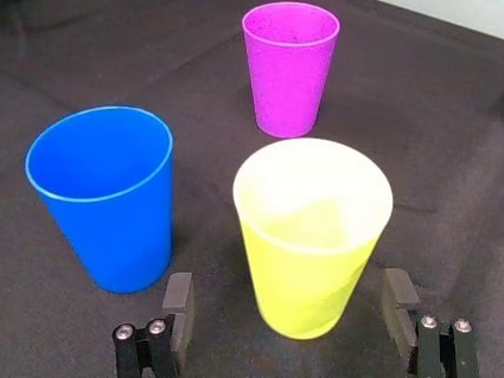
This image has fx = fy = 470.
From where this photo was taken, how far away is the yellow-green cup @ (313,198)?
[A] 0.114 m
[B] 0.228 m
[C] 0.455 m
B
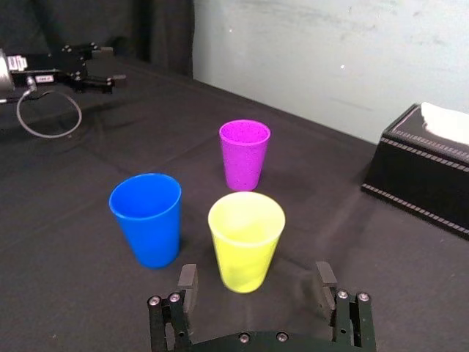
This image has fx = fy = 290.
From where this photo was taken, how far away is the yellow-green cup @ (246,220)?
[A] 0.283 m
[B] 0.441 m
A
